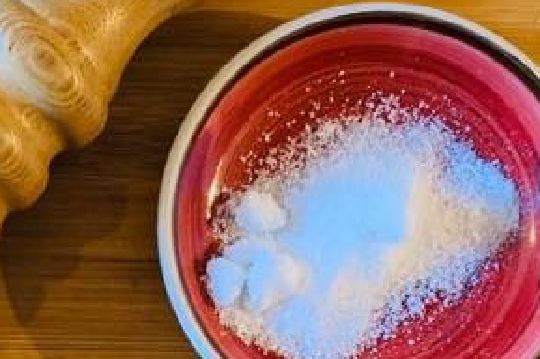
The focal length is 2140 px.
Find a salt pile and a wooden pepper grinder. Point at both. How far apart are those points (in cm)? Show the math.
Salt pile: at (355, 236), depth ≈ 52.9 cm
Wooden pepper grinder: at (56, 43), depth ≈ 50.7 cm
Difference across the image ≈ 8.7 cm
Depth difference = 52.9 − 50.7 = 2.2 cm
Straight-line distance = √(difference across the image² + depth difference²) = √(8.7² + 2.2²) = 9.0 cm
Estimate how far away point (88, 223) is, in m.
0.55
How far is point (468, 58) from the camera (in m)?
0.53
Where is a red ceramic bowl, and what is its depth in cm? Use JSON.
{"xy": [445, 337], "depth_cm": 53.8}
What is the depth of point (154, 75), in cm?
55.2
